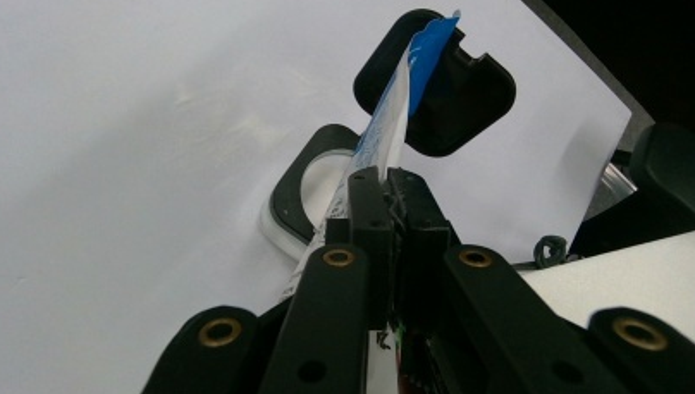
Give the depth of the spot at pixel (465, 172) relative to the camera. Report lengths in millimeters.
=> That's 358 millimeters.
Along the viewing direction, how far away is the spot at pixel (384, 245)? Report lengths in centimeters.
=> I'd say 8.3 centimeters.
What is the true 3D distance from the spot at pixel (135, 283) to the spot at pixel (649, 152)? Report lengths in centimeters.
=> I get 45.4 centimeters.
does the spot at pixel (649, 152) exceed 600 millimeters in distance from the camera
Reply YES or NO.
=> NO
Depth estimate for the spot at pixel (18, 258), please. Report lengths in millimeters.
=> 230 millimeters.
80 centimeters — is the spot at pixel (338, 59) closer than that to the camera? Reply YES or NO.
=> YES
